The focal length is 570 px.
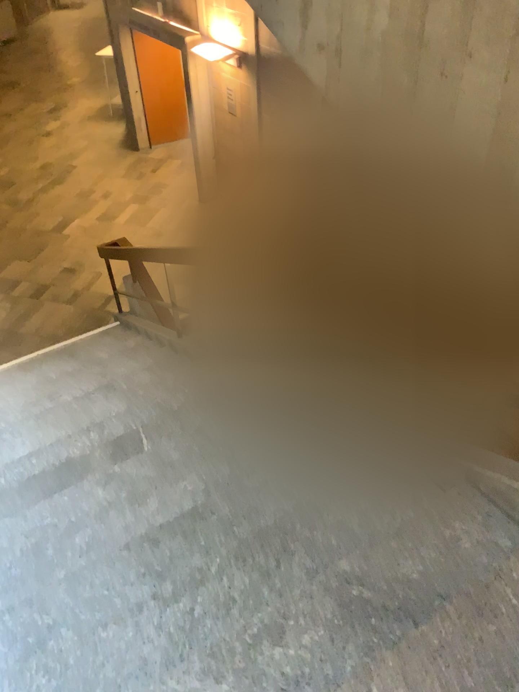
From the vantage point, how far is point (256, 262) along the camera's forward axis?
8.58 ft

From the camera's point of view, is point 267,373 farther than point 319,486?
Yes

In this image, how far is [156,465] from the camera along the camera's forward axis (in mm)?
2834

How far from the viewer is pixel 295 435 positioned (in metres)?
2.77

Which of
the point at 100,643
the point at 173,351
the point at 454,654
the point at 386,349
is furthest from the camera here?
the point at 173,351

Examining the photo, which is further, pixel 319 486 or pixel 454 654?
pixel 319 486

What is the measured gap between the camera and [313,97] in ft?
7.59

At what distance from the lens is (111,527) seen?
2.41 m

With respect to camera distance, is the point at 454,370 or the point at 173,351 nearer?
the point at 454,370

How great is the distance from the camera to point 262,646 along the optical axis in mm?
1610

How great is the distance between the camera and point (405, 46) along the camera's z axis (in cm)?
177

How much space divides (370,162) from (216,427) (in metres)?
1.61

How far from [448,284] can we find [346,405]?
40.6 inches

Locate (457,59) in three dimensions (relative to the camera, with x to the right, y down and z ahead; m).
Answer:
(0.56, -0.79, 1.63)

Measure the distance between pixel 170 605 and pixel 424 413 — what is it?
1163 mm

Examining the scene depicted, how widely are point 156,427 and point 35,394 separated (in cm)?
172

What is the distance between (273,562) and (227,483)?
591 millimetres

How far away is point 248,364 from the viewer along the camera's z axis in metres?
3.68

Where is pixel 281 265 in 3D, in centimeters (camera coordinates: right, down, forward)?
(10, -32, 249)

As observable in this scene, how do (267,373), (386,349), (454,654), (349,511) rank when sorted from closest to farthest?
(454,654), (349,511), (386,349), (267,373)

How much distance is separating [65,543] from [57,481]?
631mm

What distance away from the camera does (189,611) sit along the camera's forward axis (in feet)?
5.97

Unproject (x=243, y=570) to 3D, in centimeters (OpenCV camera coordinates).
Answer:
(-5, 79, 195)
